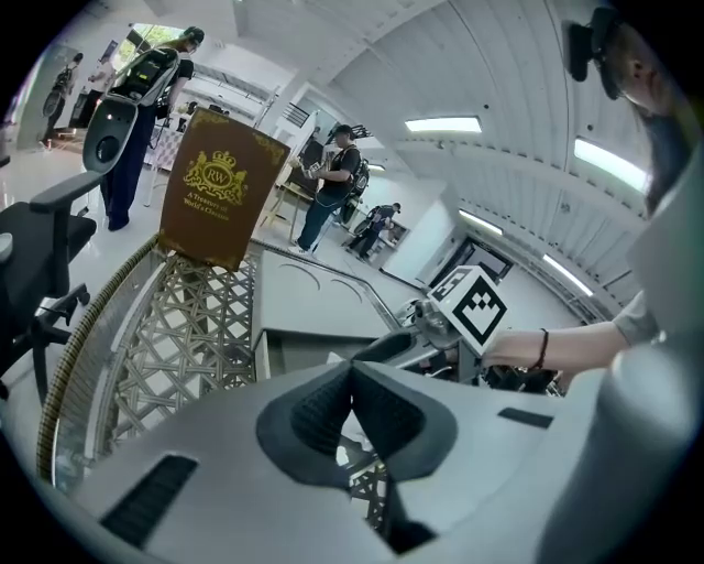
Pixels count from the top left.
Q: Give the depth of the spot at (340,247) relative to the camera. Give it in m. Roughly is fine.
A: around 3.84 m
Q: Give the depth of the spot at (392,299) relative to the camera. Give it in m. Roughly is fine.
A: around 2.99 m
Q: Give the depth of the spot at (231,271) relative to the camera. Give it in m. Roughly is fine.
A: around 0.26 m
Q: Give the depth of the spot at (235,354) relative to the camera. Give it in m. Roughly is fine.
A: around 0.17 m
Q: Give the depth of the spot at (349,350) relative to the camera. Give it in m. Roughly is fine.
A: around 0.26 m
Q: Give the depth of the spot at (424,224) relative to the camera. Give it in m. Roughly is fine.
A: around 3.72 m
